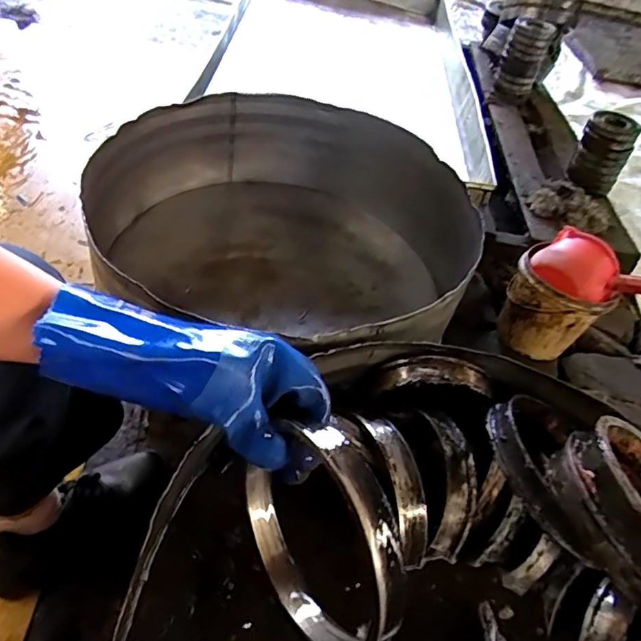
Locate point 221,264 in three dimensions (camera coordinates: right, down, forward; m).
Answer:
(-0.198, -0.110, 1.027)

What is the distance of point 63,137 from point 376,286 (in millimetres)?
1128

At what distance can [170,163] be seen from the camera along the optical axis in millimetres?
947

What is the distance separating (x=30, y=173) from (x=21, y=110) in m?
0.351

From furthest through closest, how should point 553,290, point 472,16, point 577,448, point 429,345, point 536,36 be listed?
point 472,16 > point 536,36 > point 553,290 > point 429,345 > point 577,448

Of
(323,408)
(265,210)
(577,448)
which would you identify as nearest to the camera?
(323,408)

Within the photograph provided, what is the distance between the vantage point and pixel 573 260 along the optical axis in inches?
37.92

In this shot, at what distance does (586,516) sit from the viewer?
17.68 inches

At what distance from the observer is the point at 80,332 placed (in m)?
0.345

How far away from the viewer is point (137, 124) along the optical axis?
2.788 ft

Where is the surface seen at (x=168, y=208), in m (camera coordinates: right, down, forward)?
(-0.317, -0.233, 1.069)

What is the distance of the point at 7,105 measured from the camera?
1.544 m

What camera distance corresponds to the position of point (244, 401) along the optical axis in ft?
1.263

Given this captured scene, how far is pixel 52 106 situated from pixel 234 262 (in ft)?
3.694

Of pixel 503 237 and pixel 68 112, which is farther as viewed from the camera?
pixel 68 112

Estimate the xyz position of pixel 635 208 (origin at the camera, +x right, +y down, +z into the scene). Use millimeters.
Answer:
(887, -316, 1556)

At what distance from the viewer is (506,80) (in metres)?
1.608

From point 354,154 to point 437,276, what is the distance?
287 millimetres

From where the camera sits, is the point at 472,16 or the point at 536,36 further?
the point at 472,16

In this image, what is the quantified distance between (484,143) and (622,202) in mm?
575

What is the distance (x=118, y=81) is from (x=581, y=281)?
1.732 metres

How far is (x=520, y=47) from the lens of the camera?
65.43 inches
